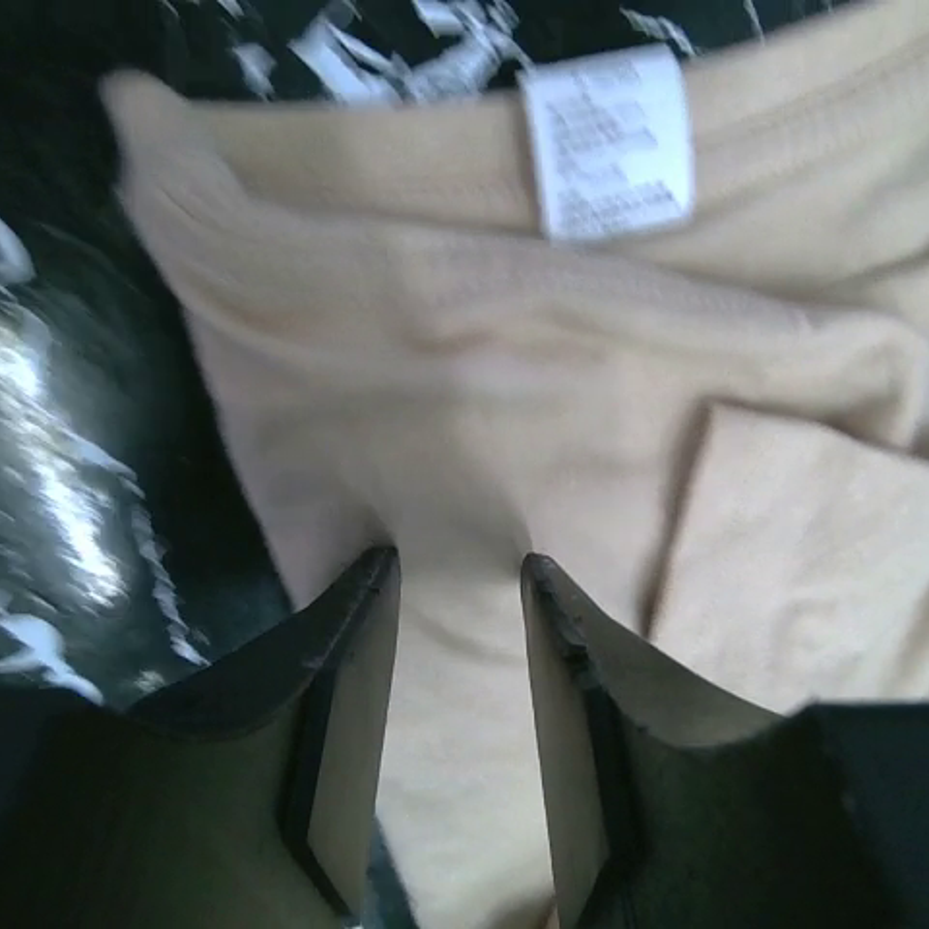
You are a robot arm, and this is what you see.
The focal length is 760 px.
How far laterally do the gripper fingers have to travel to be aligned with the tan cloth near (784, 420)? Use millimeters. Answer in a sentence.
The TCP must translate sideways to align with the tan cloth near (784, 420), by 72 millimeters right.
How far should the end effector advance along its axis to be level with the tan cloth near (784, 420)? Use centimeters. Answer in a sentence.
The tan cloth near (784, 420) lies ahead of the gripper tips, along the gripper axis, by 3.5 centimeters.
